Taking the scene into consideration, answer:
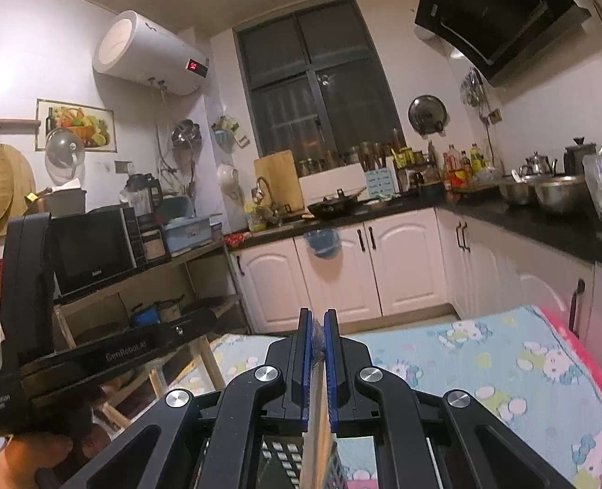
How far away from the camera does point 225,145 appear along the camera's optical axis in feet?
6.911

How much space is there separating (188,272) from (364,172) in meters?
1.441

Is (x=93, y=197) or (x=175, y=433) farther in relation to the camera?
(x=93, y=197)

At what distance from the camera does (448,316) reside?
147.4 centimetres

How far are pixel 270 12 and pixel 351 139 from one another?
1.495 meters

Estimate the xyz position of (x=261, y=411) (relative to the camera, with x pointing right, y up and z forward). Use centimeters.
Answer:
(-1.1, -4.5, 6.7)

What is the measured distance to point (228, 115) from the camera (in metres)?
2.148

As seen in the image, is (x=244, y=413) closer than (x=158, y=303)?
Yes

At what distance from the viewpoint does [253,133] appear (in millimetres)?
2170

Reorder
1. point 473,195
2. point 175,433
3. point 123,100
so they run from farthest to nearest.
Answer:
point 123,100 > point 473,195 > point 175,433

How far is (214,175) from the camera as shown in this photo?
1.965m

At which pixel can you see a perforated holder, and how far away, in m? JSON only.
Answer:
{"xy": [292, 463], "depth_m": 0.203}

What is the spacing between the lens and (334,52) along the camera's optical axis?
6.535 feet

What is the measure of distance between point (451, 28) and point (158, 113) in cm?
193.2

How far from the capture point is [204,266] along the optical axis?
1796mm

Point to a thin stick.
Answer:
(315, 430)

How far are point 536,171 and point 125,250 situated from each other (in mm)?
1555

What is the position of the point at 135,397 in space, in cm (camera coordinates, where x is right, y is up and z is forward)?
(-65.9, -59.1, 85.7)

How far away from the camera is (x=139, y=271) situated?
1.060 meters
